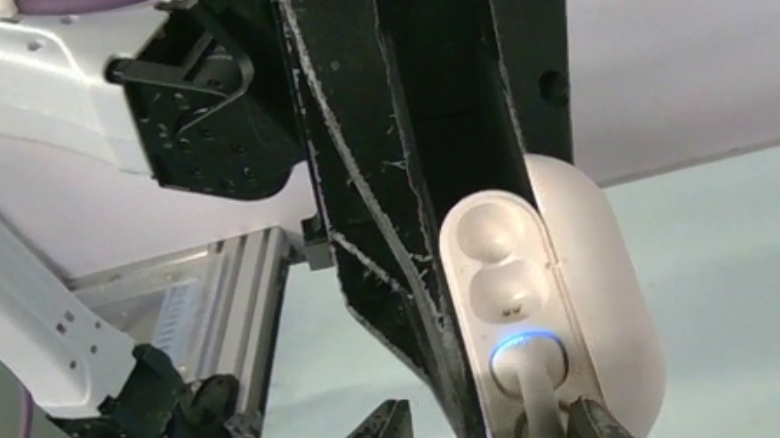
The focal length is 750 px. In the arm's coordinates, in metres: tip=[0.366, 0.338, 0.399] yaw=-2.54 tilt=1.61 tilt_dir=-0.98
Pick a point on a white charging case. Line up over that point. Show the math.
White charging case: pixel (540, 271)
Going straight down, the gripper lands at: (493, 420)
Gap right in the image ≈ 0.013 m
Gap up in the image ≈ 0.024 m
Image right, in the arm's axes = (cos(yaw), sin(yaw)) = (cos(-2.54), sin(-2.54)) = (-0.824, -0.566)
Image up, in the arm's axes = (-sin(yaw), cos(yaw)) = (0.566, -0.824)
Move = gap right · image right + gap up · image up = 0.013 · (-0.824, -0.566) + 0.024 · (0.566, -0.824) = (0.003, -0.027) m
New position = tip + move = (0.366, 0.338) + (0.003, -0.027) = (0.369, 0.311) m
Distance to move = √(0.003² + (-0.027)²) = 0.027 m
Lined up before the move (within 0.02 m)? 0.027 ≥ 0.02, so no
